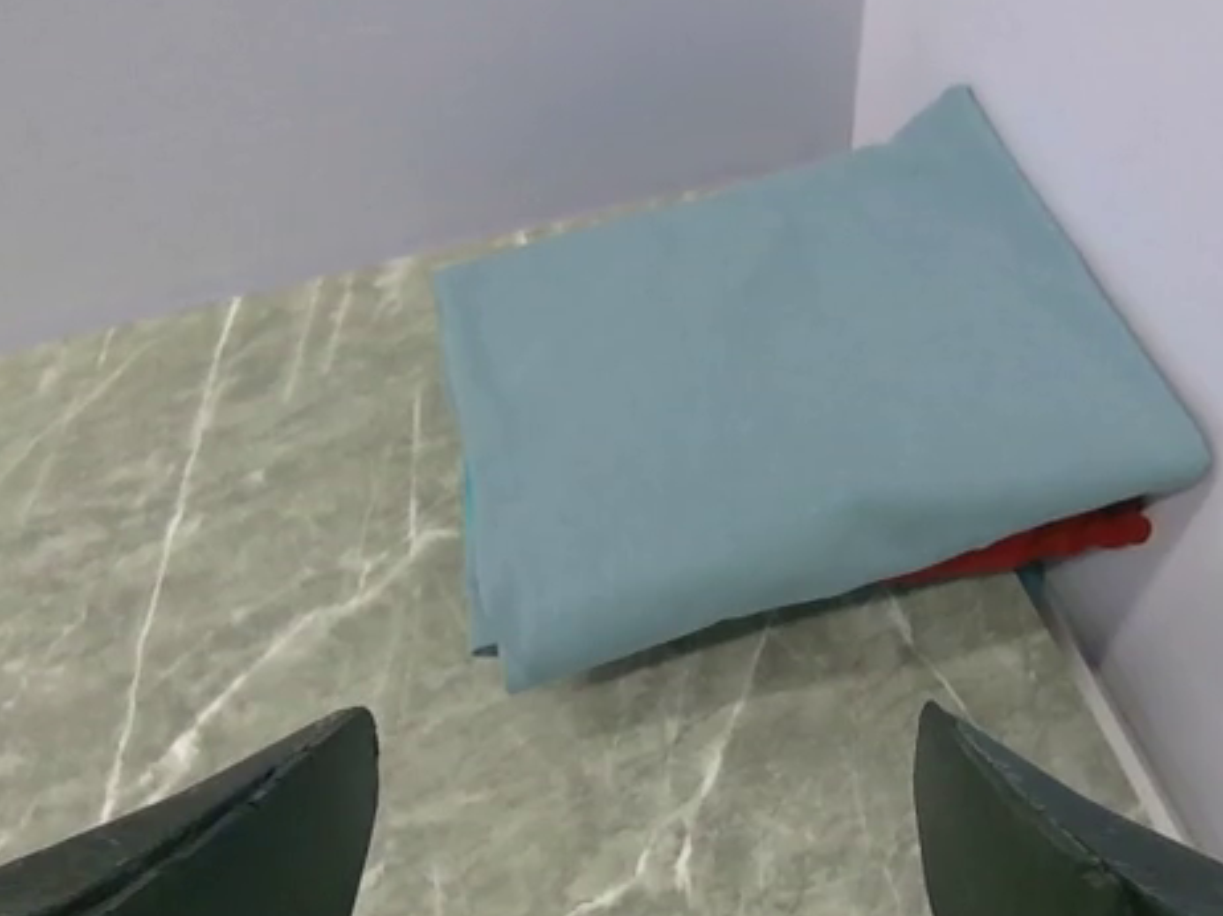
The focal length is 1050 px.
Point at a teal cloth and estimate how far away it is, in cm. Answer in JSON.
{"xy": [811, 382], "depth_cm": 39.6}
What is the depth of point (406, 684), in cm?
44.7
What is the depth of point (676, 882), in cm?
39.8
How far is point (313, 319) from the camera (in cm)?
56.3
